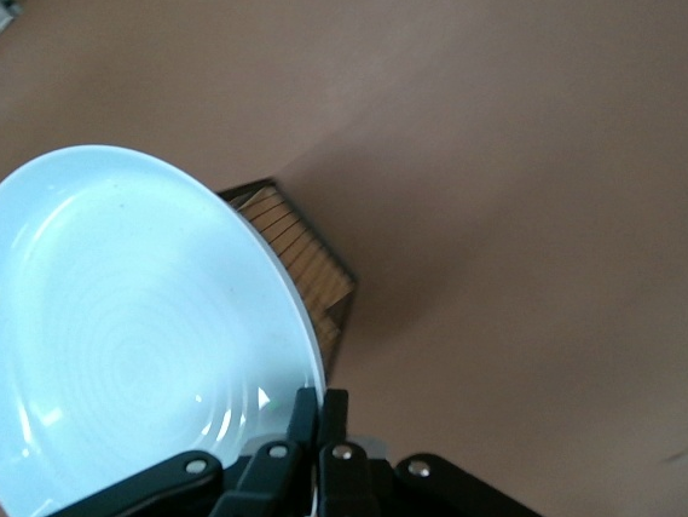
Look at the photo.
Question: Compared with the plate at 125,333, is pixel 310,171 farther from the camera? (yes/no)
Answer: yes

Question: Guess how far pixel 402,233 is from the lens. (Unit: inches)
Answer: Looking through the camera, pixel 402,233 is about 21.1 in away.

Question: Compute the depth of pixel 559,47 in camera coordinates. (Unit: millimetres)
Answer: Along the camera's viewing axis, pixel 559,47 is 467 mm out.

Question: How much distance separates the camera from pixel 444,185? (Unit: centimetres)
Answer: Along the camera's viewing axis, pixel 444,185 is 51.7 cm out.

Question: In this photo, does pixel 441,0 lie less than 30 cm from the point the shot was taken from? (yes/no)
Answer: no

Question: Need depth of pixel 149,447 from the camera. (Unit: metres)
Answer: The distance from the camera to pixel 149,447 is 0.188 m.

